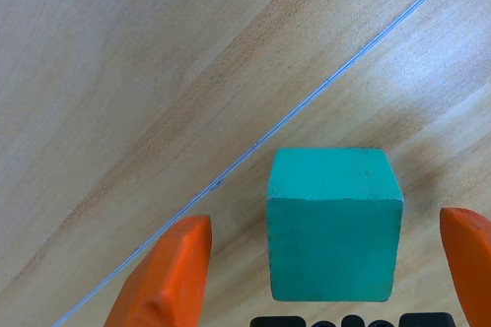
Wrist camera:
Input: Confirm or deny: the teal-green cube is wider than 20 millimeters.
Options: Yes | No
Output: Yes
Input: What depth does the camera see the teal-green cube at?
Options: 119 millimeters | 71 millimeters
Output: 119 millimeters
